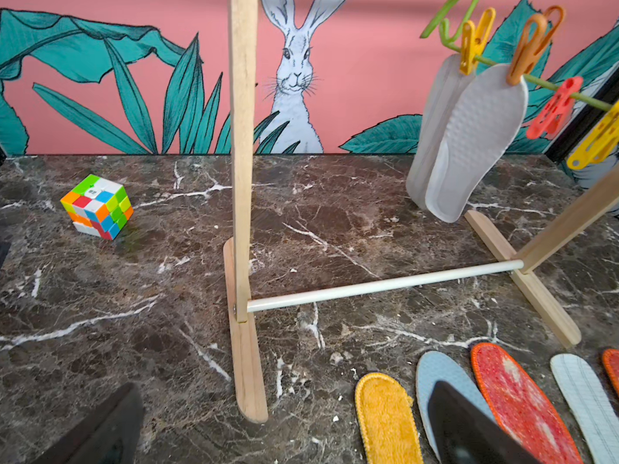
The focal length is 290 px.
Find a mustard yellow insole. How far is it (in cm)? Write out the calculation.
Position in the image: (384, 403)
Edge pixels: (363, 444), (417, 434)
Size in pixels = √((417 - 363)² + (444 - 434)²) = 55 px
Actual size ≈ 5.7 cm
Depth = focal length × actual size / size in pixels = 290 × 5.7 / 55 = 30.1 cm
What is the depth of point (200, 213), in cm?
46.7
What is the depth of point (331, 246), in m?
0.452
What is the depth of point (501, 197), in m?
0.570
